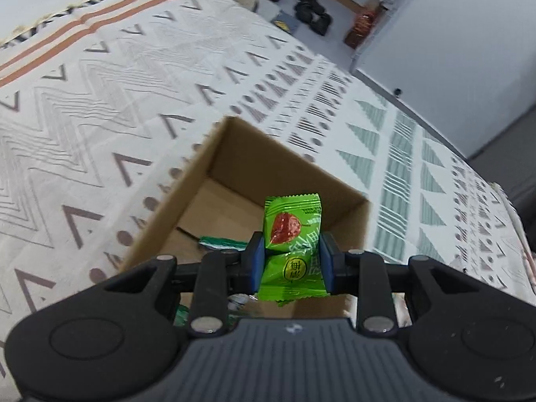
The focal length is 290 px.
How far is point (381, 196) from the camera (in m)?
0.431
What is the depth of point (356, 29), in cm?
164.9
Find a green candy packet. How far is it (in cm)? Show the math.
Pixel: (292, 229)
Edge pixels: (285, 196), (292, 300)
Size in pixels = √((292 - 285)² + (300 - 196)²) = 104 px
Real size ≈ 5.2 cm
Depth = focal length · real size / size in pixels = 290 · 5.2 / 104 = 14.5 cm
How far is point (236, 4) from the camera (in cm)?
56.0
